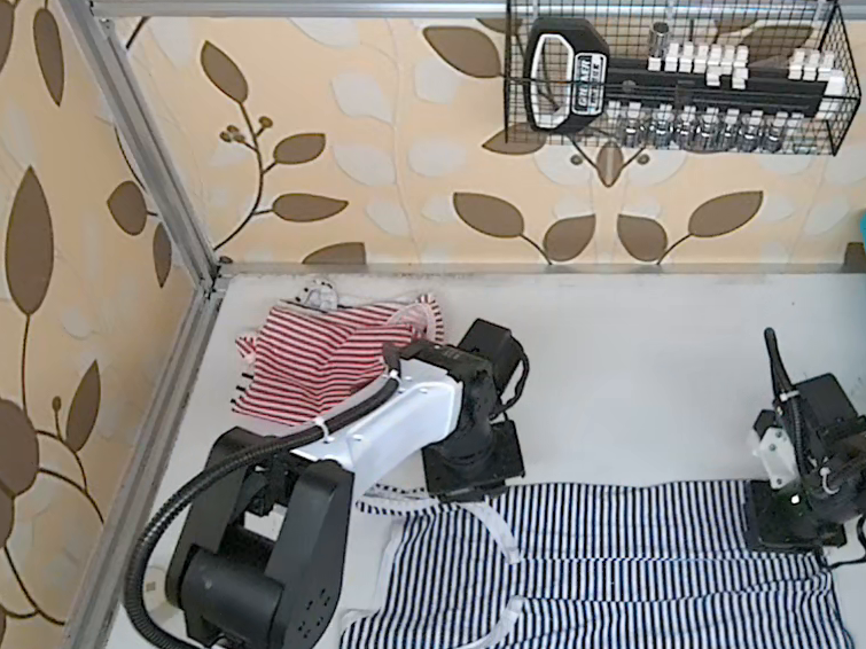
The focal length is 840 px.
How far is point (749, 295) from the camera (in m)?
1.199
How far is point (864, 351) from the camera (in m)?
1.134
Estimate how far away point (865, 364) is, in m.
1.115
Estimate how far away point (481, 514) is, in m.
0.966
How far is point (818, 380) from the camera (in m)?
0.772
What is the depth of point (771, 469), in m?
0.857
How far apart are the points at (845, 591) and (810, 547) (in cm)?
15.6
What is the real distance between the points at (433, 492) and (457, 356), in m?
0.194
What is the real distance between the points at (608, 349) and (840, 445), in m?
0.570
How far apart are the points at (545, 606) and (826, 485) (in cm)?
34.9
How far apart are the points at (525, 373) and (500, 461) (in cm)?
9.9
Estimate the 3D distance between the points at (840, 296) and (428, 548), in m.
0.673
